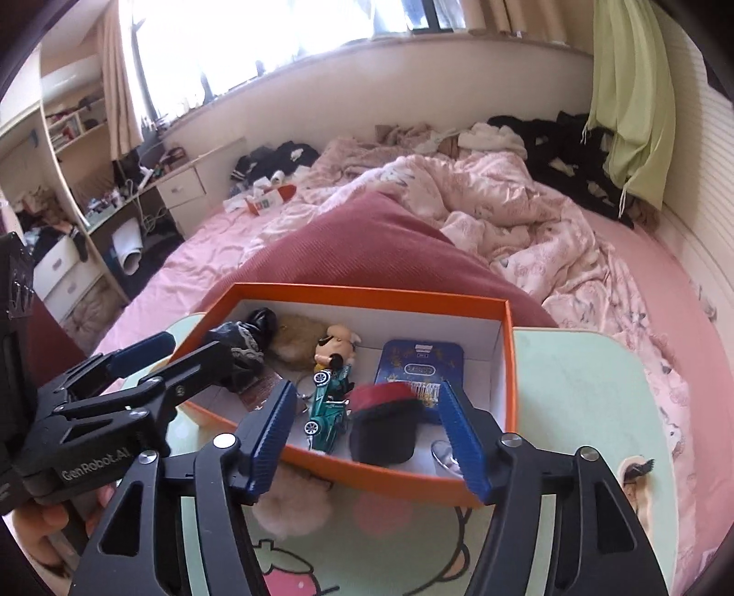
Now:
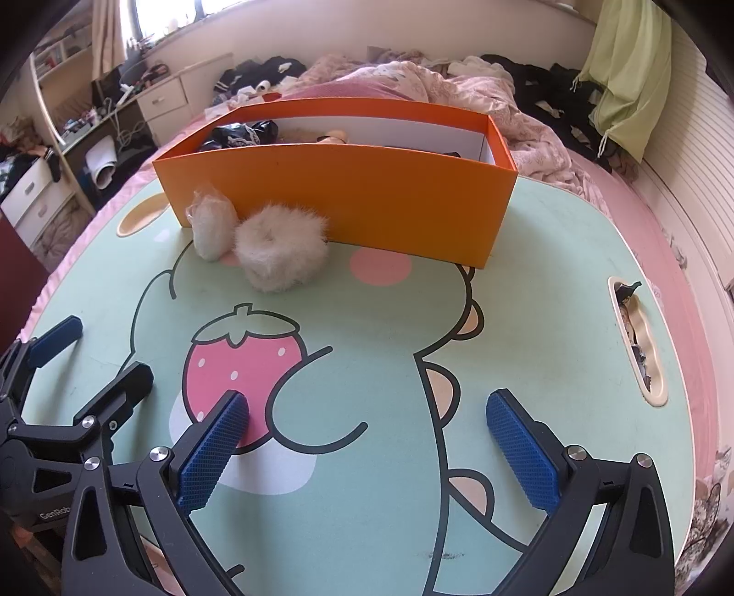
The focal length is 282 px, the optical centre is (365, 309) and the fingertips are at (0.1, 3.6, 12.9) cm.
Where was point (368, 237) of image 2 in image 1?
[370, 487]
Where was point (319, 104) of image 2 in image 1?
[320, 292]
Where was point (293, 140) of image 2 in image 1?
[293, 332]
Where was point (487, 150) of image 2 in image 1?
[501, 348]
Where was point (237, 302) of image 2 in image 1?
[261, 537]
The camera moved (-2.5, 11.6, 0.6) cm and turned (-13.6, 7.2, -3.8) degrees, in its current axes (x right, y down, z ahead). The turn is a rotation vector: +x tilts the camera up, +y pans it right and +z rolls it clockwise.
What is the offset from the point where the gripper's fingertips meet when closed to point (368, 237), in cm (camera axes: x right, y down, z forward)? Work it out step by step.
In image 1: (370, 487)
Lens distortion: too large to triangulate
Depth by eye ≈ 16.1 cm
Right of the camera = (x - centre x) · depth / focal length = (368 - 365) · 16.1 / 282 = 0.2 cm
Down from the camera = (y - centre y) · depth / focal length = (237 - 309) · 16.1 / 282 = -4.1 cm
From the fingertips = (right, down, depth) - fingertips = (0.2, -4.1, 16.1) - (0.1, 3.6, 12.9) = (0.1, -7.7, 3.2) cm
If I closed now, would that point be between the fingertips? no
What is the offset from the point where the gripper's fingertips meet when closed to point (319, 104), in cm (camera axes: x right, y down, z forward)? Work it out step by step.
In image 1: (320, 292)
Lens distortion: too large to triangulate
Depth by eye ≈ 20.3 cm
Right of the camera ≈ -4.2 cm
Down from the camera ≈ -18.5 cm
From the fingertips = (right, down, depth) - fingertips = (-4.2, -18.5, 20.3) - (0.1, 3.6, 12.9) = (-4.3, -22.1, 7.4) cm
If I closed now, would that point be between the fingertips? no
